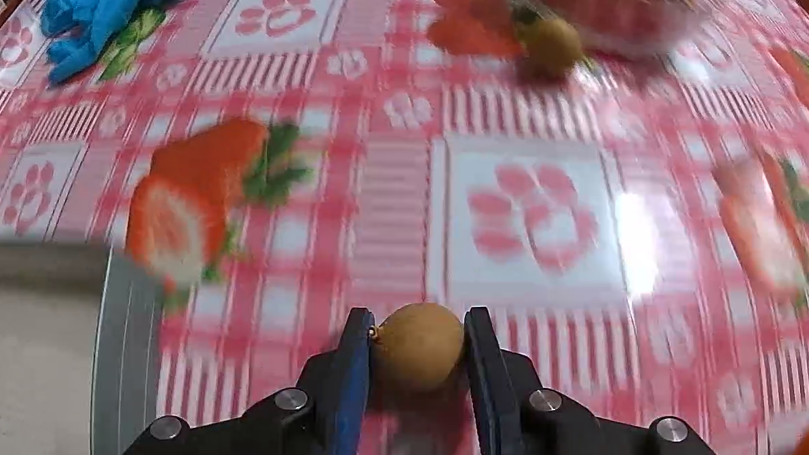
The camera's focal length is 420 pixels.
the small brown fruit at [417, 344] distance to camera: 4.1in
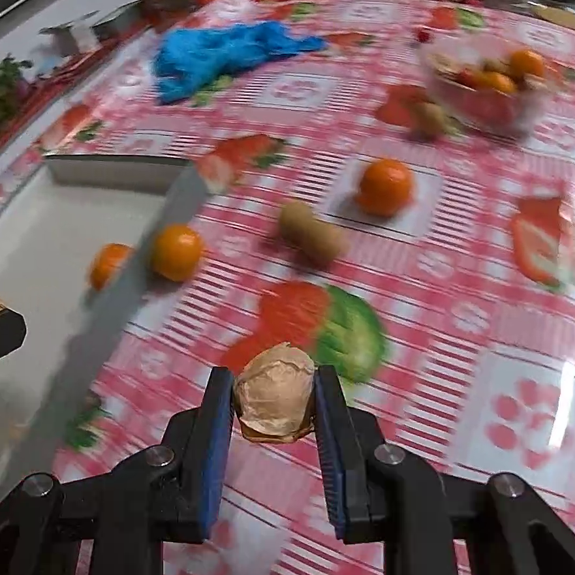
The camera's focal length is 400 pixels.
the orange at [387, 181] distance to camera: 9.1in
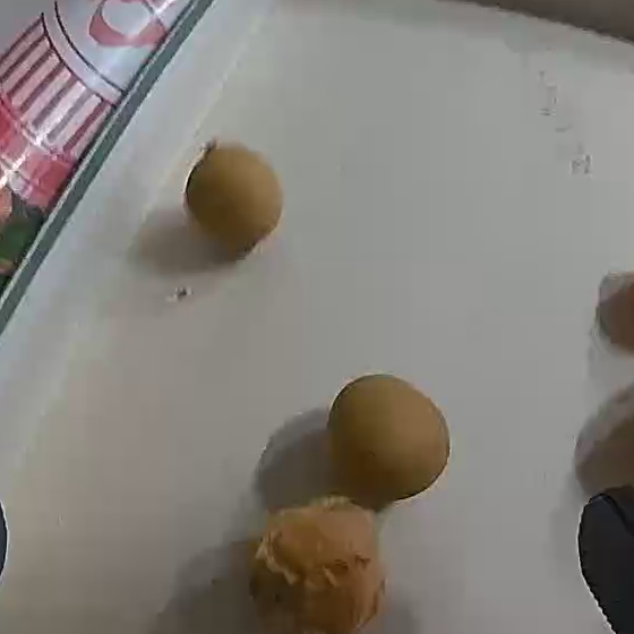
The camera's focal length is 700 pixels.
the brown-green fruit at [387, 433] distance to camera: 5.5in
